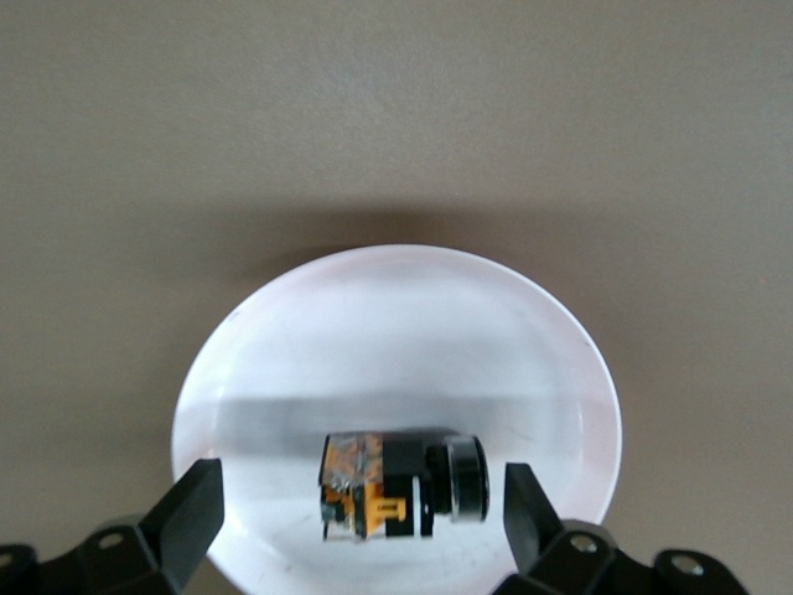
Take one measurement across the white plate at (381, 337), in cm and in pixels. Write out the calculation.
Real size ~ 17.9 cm
Edges: (175, 420), (618, 420)
Size in the image = 618 - 175 = 443 px
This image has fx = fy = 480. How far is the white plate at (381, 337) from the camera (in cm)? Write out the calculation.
Depth = focal length * real size / size in the image = 480 * 17.9 / 443 = 19.4 cm
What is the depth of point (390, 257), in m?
0.184
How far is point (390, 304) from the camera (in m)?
0.197
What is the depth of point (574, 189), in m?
0.192
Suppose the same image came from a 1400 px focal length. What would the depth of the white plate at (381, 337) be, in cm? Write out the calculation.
Depth = focal length * real size / size in the image = 1400 * 17.9 / 443 = 56.6 cm
